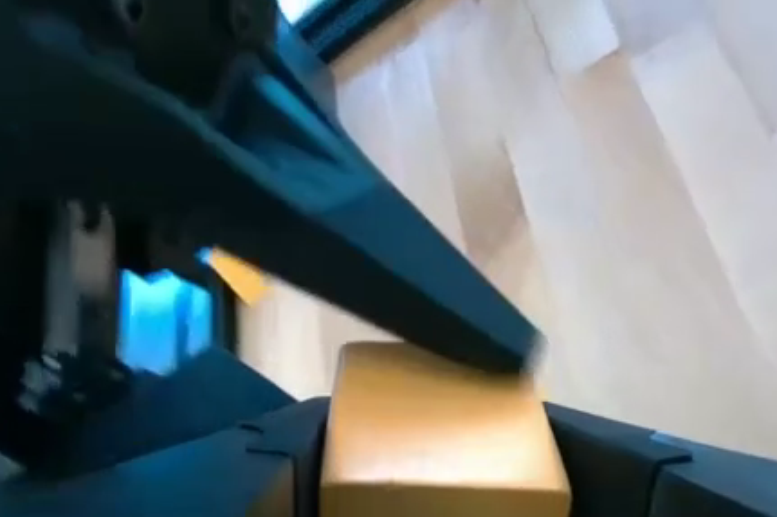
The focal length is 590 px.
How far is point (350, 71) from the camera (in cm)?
57.3
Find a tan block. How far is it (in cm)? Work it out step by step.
Position in the image: (444, 490)
Edge pixels: (321, 484), (569, 496)
Apparent size = sqrt((569 - 321)**2 + (496 - 484)**2) = 248 px
Real size ~ 3.3 cm
Depth = focal length * real size / apparent size = 590 * 3.3 / 248 = 7.9 cm
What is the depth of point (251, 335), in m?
0.54
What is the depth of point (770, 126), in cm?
31.6
